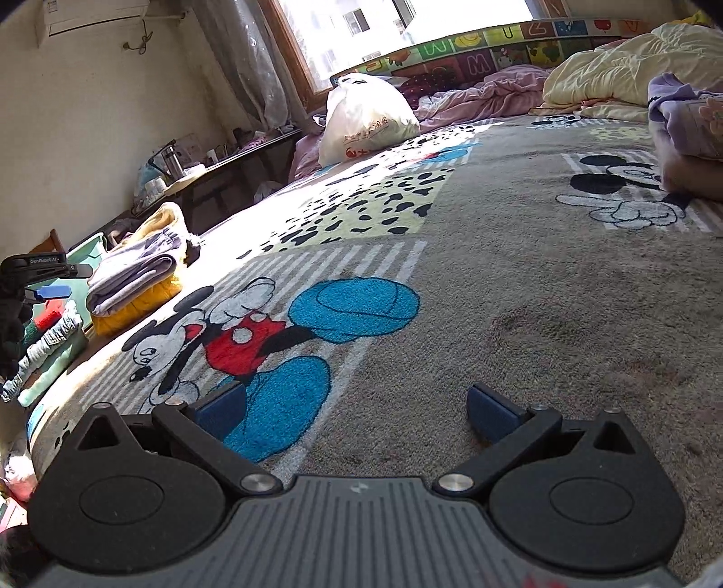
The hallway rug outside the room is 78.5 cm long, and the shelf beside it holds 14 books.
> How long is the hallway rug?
78.5 cm
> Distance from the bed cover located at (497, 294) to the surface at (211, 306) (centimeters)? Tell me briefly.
29.3 centimeters
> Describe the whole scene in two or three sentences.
A gripper with dark jaws and blue pads is held over a bed spread with a grey cartoon-mouse blanket. Folded fabrics sit at the left and right, and a stuffed white plastic bag and rumpled bedding lie toward the back. Behind them are a bright window with a sheer curtain, a cluttered desk and a pale wall.
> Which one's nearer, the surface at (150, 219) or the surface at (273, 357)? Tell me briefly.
Closer: the surface at (273, 357)
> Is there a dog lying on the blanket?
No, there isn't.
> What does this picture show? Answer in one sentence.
It shows a gripper's view of a sunlit bedroom, with folded fabrics and bedding on a bed covered by a cartoon-print blanket.
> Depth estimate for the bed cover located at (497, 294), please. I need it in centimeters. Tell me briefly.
Roughly 19.5 centimeters from the viewpoint.
